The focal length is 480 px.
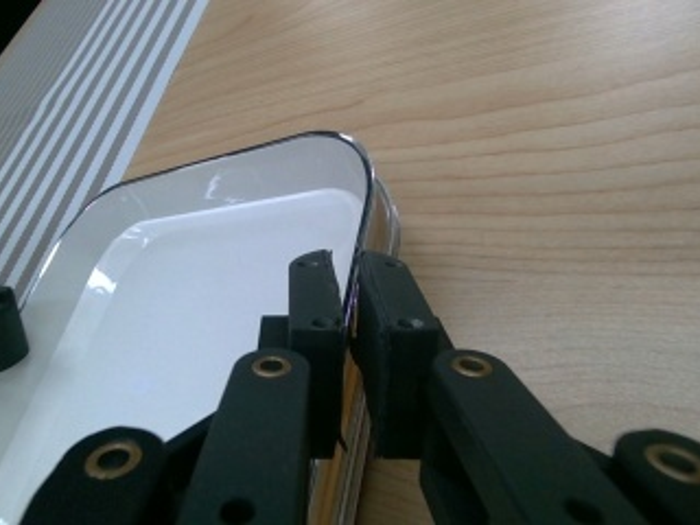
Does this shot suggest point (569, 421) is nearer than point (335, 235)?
Yes

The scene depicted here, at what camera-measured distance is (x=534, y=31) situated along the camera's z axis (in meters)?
0.184

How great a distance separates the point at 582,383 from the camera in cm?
11.9

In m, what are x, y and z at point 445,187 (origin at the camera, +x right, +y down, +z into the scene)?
(0.032, -0.025, 0.164)

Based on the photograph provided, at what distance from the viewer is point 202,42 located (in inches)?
11.53

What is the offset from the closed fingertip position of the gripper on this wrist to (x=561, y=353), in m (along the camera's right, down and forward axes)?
(0.054, 0.016, 0.011)

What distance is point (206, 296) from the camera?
172 millimetres

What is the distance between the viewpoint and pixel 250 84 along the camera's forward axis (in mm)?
245

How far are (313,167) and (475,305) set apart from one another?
7.0cm

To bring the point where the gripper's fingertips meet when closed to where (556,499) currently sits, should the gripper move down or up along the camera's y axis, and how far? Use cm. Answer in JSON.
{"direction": "down", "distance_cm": 1.7}

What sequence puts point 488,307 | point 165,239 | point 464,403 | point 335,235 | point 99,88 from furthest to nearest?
point 99,88
point 165,239
point 335,235
point 488,307
point 464,403

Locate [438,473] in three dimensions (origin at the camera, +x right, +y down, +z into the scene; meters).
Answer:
(0.013, 0.031, 0.071)

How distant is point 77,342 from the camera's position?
187 millimetres

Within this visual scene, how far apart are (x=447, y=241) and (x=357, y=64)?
10.8 centimetres

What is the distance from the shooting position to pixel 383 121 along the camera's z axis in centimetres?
19.1

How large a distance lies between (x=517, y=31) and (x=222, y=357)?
163 millimetres

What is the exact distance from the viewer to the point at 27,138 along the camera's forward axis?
0.333m

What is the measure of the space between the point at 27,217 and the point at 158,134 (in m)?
0.100

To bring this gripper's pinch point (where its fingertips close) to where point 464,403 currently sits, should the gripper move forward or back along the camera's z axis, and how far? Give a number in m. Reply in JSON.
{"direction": "back", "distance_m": 0.049}

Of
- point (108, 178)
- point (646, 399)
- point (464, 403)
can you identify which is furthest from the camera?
point (108, 178)

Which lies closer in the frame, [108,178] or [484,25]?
[484,25]

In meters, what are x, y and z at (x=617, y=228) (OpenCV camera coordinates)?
(0.072, -0.009, 0.135)

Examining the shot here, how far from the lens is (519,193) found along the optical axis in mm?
152

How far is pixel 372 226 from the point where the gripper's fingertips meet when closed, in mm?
16

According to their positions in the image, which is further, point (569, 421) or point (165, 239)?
point (165, 239)

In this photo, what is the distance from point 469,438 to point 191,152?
21.5cm

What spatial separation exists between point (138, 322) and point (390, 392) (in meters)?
0.137
